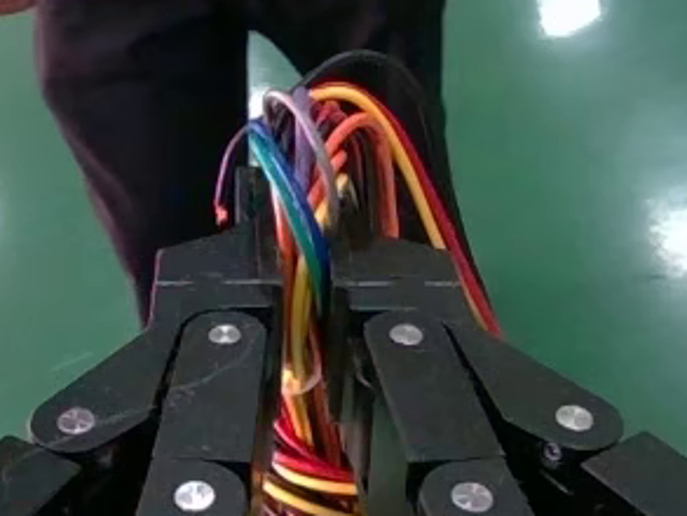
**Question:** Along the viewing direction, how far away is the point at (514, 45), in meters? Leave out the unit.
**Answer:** 2.01

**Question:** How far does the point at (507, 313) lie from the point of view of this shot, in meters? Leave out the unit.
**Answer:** 1.55

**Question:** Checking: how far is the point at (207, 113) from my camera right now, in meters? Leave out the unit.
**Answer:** 1.00

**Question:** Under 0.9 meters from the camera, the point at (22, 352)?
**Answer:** no

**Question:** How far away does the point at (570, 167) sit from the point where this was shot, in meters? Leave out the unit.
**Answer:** 1.73

